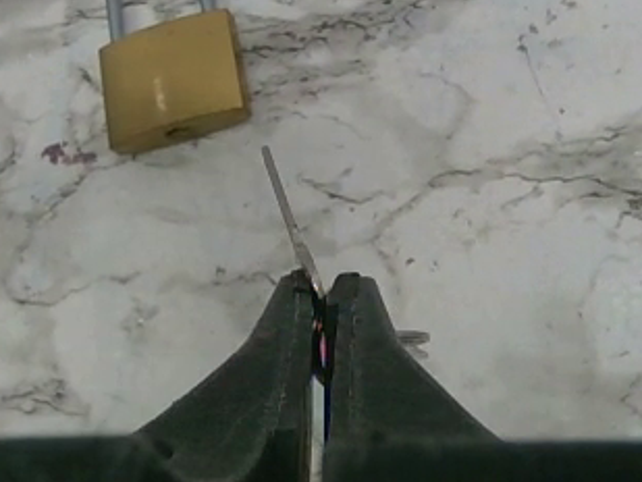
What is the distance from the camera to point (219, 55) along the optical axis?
312 millimetres

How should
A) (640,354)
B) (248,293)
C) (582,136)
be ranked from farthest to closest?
(248,293) → (582,136) → (640,354)

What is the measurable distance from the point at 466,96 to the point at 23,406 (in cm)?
20.4

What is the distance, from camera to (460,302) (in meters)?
0.284

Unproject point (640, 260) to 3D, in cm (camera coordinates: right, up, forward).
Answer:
(10.8, -0.7, 27.0)

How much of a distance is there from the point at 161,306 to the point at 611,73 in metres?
0.188

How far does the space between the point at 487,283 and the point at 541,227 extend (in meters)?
0.027

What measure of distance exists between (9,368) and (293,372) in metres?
0.256

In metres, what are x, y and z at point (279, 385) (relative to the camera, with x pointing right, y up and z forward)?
(-0.005, -0.017, 0.096)

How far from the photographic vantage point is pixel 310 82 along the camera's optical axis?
1.040ft

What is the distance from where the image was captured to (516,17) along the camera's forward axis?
11.82 inches

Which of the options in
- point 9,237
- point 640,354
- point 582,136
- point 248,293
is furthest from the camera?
point 9,237

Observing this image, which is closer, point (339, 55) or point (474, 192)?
point (474, 192)

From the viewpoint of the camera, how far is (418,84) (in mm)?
305

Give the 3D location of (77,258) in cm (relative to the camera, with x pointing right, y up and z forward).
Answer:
(-9.5, -0.7, 32.7)

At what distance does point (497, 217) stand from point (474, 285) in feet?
0.085

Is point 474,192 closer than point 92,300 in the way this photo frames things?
Yes

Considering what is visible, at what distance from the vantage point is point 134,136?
0.315 m

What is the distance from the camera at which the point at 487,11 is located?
0.997ft

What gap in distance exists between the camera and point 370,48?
313 millimetres

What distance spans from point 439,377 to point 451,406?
0.638 feet

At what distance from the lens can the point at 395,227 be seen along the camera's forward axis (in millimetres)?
295

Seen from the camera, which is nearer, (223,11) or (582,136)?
(582,136)
